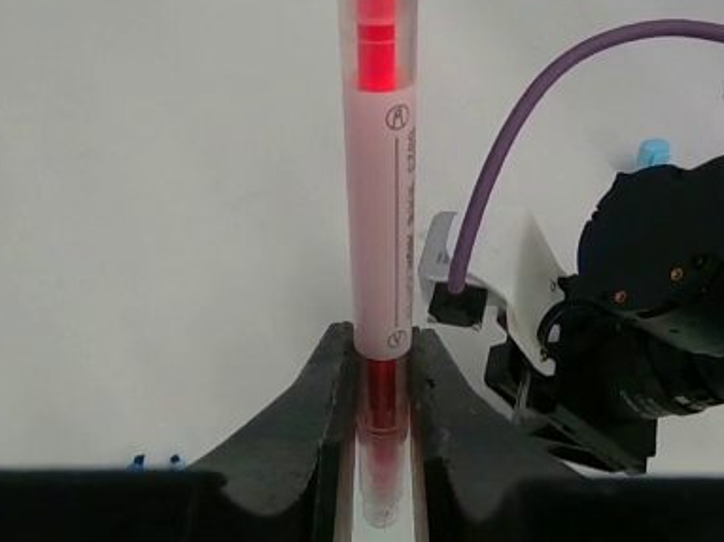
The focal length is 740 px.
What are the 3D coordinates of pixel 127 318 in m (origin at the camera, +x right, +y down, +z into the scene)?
(-0.142, 0.029, 0.456)

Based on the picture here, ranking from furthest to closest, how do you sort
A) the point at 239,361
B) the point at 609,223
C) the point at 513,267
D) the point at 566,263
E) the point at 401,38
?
the point at 566,263 → the point at 239,361 → the point at 513,267 → the point at 609,223 → the point at 401,38

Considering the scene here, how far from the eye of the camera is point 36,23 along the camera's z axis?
56.8 cm

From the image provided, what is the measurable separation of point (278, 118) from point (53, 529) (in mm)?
535

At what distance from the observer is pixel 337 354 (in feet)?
0.41

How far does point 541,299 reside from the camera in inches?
12.88

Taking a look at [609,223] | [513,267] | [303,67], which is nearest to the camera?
[609,223]

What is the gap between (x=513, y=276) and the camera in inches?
12.11

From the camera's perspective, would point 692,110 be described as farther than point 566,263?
Yes

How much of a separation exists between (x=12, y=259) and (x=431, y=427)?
17.13 inches

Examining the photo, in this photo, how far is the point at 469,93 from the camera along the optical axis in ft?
1.94

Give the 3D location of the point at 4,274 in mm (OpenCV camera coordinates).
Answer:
(-218, 2, 460)

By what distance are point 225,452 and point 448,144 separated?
0.49 metres

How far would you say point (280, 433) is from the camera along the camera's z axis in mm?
92

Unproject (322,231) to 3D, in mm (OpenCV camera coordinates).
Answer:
(-27, -27, 506)

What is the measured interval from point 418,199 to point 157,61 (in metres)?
0.23

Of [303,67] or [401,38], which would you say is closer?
[401,38]

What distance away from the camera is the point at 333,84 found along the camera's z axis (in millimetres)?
576

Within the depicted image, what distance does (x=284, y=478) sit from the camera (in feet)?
0.25

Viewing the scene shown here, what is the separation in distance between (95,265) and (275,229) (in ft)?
0.38

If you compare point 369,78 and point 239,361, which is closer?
point 369,78

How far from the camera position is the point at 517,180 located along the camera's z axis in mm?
552

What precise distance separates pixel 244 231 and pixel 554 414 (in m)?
0.26
